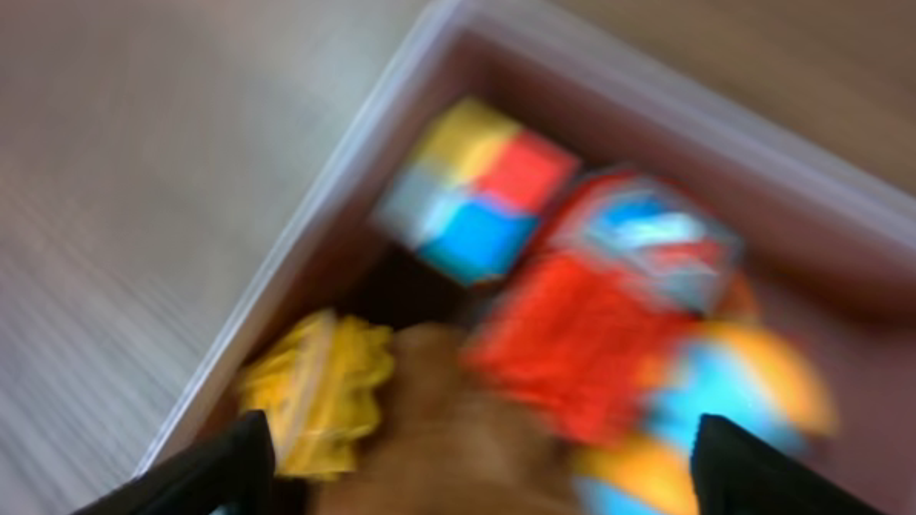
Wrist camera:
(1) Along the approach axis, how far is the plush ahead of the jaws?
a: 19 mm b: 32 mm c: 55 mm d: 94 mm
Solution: b
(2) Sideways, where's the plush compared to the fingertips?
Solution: Left 7 mm.
